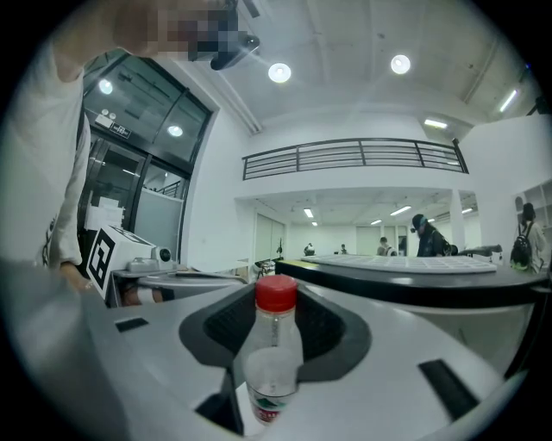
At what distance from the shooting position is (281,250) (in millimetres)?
5901

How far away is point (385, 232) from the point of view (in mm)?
5414

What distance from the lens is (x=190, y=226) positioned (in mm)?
2181

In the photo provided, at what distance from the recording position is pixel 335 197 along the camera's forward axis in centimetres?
352.0

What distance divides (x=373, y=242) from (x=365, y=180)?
187.87 inches

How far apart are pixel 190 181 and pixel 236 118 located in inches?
100.67

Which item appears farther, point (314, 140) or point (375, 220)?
point (375, 220)

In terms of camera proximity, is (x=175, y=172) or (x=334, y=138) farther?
(x=334, y=138)

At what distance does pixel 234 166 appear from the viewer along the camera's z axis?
334.7cm

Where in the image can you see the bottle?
[274, 363]

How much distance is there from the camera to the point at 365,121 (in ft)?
8.676

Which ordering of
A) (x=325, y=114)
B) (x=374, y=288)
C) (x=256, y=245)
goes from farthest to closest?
(x=256, y=245)
(x=325, y=114)
(x=374, y=288)

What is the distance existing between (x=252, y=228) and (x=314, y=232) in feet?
12.070

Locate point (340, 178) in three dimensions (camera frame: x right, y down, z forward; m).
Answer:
(1.276, -0.891, 2.486)

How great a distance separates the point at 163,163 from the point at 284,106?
3.473 m

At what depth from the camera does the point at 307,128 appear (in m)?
3.197

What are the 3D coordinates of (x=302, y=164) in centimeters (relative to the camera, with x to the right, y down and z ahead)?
(57.1, -140.9, 300.2)

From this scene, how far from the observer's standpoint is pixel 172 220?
2.103 meters
